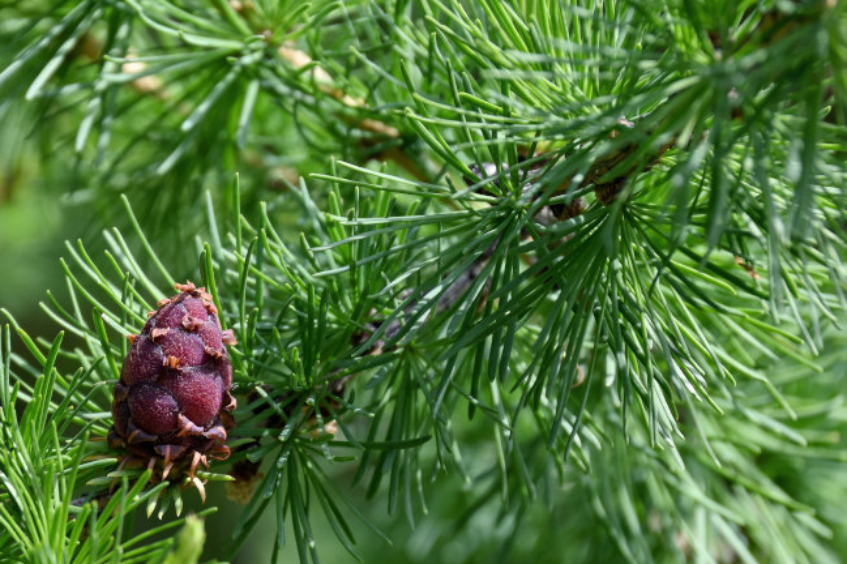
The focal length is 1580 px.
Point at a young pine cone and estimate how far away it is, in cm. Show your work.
Location: (176, 387)
Opposite edges: (165, 477), (189, 282)
Size in the image = sqrt((189 - 165)^2 + (477 - 282)^2) = 196 px
Real size: about 2.5 cm
Distance = focal length * real size / size in the image = 1580 * 2.5 / 196 = 20.2 cm
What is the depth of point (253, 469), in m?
0.219
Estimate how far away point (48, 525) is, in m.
0.196
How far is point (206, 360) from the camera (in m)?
0.200
